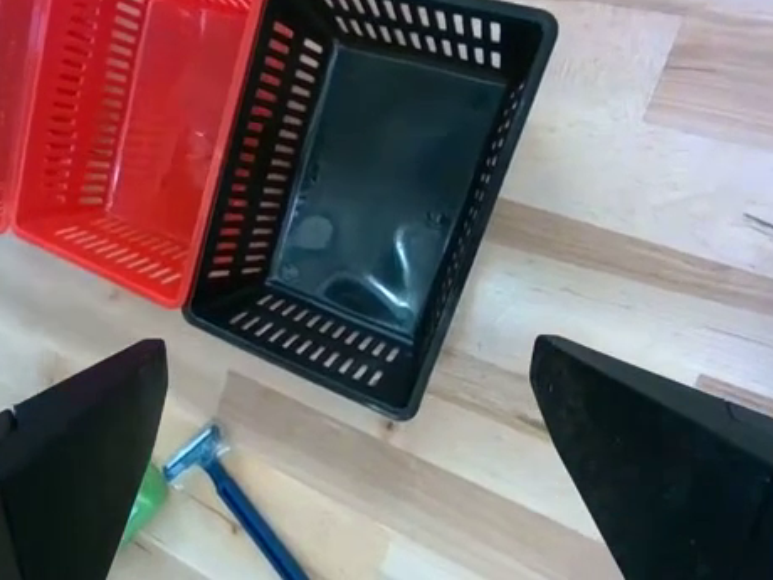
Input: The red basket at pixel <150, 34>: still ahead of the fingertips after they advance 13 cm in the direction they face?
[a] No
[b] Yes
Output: b
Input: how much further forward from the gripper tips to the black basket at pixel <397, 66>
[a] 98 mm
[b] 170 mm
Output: b
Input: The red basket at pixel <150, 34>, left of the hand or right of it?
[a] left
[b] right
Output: a
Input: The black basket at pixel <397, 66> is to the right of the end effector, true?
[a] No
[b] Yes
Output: b
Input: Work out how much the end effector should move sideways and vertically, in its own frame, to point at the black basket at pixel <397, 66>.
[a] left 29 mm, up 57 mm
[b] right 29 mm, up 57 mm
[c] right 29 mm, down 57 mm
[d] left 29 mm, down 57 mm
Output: b
